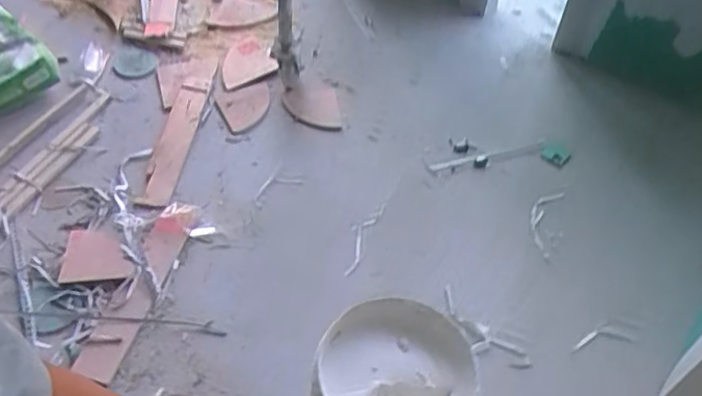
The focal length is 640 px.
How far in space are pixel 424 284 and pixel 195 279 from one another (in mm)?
618

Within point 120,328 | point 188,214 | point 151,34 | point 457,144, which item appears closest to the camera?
point 120,328

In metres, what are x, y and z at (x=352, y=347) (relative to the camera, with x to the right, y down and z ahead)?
(0.003, 0.288, 1.235)

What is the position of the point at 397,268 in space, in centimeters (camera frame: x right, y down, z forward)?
(12.9, 19.6, 178.1)

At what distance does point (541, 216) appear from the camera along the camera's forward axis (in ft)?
6.170

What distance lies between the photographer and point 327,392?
1168 millimetres

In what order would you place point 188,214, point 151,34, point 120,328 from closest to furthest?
point 120,328 < point 188,214 < point 151,34

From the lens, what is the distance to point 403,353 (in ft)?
4.032

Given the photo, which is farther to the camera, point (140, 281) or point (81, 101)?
point (81, 101)

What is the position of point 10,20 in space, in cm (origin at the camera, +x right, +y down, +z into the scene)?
(-112.4, -58.7, 210.6)

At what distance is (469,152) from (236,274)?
0.829 m

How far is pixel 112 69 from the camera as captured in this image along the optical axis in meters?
2.200

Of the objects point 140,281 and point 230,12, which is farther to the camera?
point 230,12

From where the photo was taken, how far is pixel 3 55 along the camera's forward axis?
80.79 inches

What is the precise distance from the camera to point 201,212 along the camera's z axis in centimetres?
179.8

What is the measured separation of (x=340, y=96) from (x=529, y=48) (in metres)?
0.680

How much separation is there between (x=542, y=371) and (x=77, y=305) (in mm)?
1176

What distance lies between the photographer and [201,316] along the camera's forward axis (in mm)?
1633

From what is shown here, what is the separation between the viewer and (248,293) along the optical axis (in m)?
1.711

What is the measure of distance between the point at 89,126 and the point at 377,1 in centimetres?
107.9

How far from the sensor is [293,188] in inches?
75.98

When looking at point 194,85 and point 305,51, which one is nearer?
point 194,85

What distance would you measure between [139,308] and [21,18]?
4.201 ft
